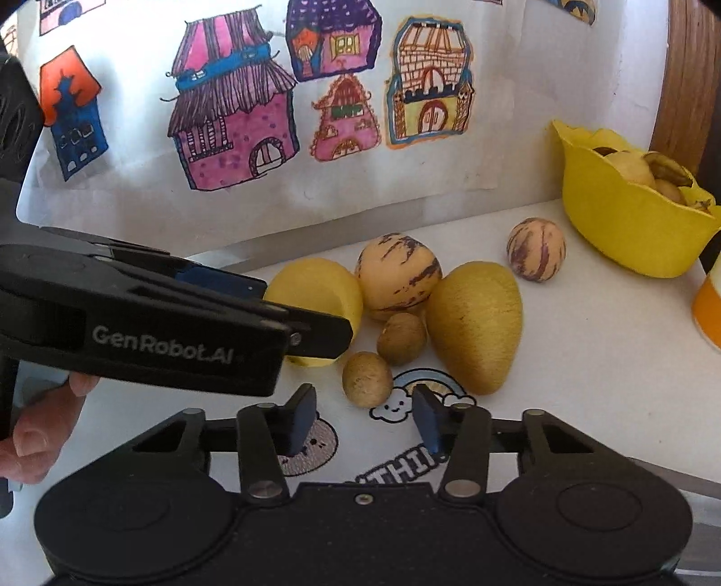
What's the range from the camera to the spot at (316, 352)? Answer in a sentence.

The distance from the camera to the spot at (316, 352) comes out to 12.3 cm.

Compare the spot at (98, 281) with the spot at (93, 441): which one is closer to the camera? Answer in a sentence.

Between the spot at (98, 281) and the spot at (93, 441), the lens is nearest to the spot at (98, 281).

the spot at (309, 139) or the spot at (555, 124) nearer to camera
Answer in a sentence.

Of the spot at (309, 139) and the spot at (555, 124), nearest the camera position is the spot at (309, 139).

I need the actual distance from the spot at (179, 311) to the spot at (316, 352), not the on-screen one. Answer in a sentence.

A string stretched from the spot at (179, 311) to the spot at (316, 352) would measure 6.3 cm.

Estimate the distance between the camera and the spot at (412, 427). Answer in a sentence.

The range from the camera to the spot at (412, 427) is 16.2 cm.

